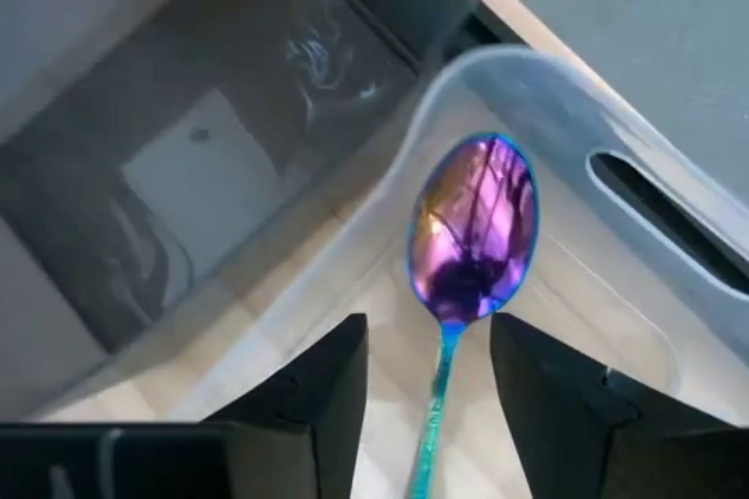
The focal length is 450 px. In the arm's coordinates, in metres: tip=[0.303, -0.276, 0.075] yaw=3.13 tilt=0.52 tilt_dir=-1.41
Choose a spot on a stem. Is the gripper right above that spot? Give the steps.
Stem: at (450, 333)
Going straight down, the gripper lands at: (436, 325)
Error right in the picture ≈ 0.005 m
Error up in the picture ≈ -0.002 m
Picture right, in the arm's axes = (cos(yaw), sin(yaw)) = (cos(3.13), sin(3.13)) = (-1.000, 0.012)
Picture up, in the arm's axes = (-sin(yaw), cos(yaw)) = (-0.012, -1.000)
Move = error right · picture right + error up · picture up = 0.005 · (-1.000, 0.012) + (-0.002) · (-0.012, -1.000) = (-0.005, 0.002) m
Goal = tip + move = (0.303, -0.276) + (-0.005, 0.002) = (0.298, -0.274) m
Length of the move = √((-0.005)² + 0.002²) = 0.005 m
Lined up (within 0.02 m)? 0.005 < 0.02, so yes
